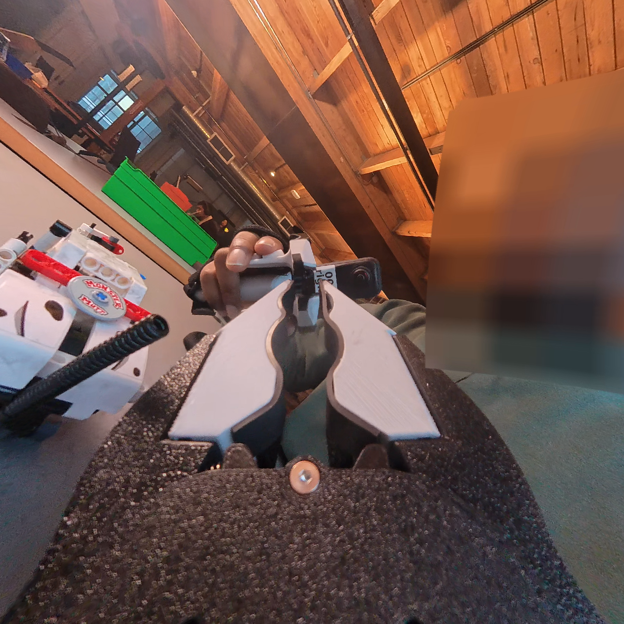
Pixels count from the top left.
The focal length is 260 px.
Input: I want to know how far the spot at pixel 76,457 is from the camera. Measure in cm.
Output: 14.0 cm.
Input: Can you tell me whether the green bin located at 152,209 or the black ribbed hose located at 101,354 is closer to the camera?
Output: The black ribbed hose.
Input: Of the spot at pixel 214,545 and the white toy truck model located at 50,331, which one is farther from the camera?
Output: The white toy truck model located at 50,331.
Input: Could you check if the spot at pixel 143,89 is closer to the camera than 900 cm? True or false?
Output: True.
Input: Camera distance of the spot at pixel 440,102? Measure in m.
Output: 2.677 m.
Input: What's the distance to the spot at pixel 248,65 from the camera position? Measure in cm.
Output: 347.7 cm.
